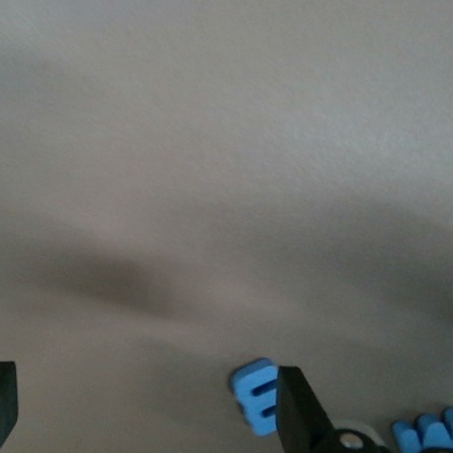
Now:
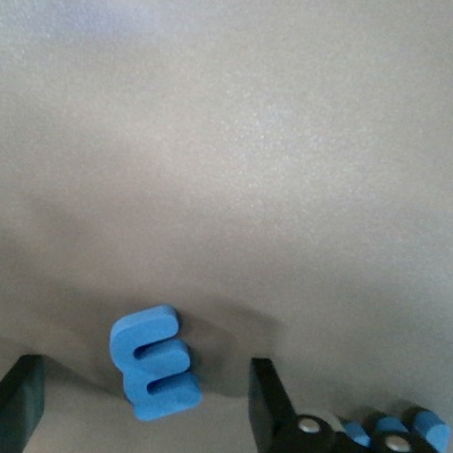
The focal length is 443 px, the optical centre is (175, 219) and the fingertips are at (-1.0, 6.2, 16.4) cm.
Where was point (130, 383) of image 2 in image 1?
[249, 411]
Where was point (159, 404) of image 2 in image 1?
[270, 423]
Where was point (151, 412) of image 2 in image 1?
[265, 429]
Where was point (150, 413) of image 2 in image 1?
[264, 430]
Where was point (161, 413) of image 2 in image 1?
[271, 430]
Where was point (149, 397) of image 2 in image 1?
[263, 420]
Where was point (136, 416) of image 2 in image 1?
[253, 432]
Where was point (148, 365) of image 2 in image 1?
[262, 399]
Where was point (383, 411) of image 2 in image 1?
[419, 410]
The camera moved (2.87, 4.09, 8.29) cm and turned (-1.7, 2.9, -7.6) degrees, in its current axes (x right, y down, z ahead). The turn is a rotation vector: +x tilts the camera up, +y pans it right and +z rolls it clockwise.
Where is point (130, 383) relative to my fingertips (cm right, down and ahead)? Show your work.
Match in image 1: (249, 411)
Lens distortion: small
Without the rotation = (249, 411) rotated by (1.7, -2.9, 7.6) degrees = (201, 401)
Disparity in x = 201 - 130 = 71 px
Pixels from centre = 201 - 175 = 26 px
Depth = (focal length * move right - pixels from centre * move ahead) / disparity = (443 * 2.87 - 26 * 8.29) / 71 = (1271.41 - 215.54) / 71 = 1055.87 / 71 = 14.9 cm
Right of the camera = (x - centre x) * depth / focal length = (130 - 175) * 14.9 / 443 = -1.5 cm
Down from the camera = (y - centre y) * depth / focal length = (383 - 219) * 14.9 / 443 = 5.5 cm
Offset = (right, down, depth) - fingertips = (-1.5, 5.5, 14.9) - (-1.0, 6.2, 16.4) = (-0.5, -0.7, -1.5) cm
Is that point where the fingertips would close? yes
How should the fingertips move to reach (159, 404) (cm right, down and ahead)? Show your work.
Match in image 1: (270, 423)
Lens distortion: small
Without the rotation = (270, 423) rotated by (1.7, -2.9, 7.6) degrees = (219, 415)
Disparity in x = 219 - 159 = 60 px
Pixels from centre = 219 - 175 = 44 px
Depth = (focal length * move right - pixels from centre * move ahead) / disparity = (443 * 2.87 - 44 * 8.29) / 60 = (1271.41 - 364.76) / 60 = 906.65 / 60 = 15.1 cm
Right of the camera = (x - centre x) * depth / focal length = (159 - 175) * 15.1 / 443 = -0.5 cm
Down from the camera = (y - centre y) * depth / focal length = (404 - 219) * 15.1 / 443 = 6.3 cm
Offset = (right, down, depth) - fingertips = (-0.5, 6.3, 15.1) - (-1.0, 6.2, 16.4) = (0.5, 0.1, -1.3) cm
Is that point where the fingertips would close? yes
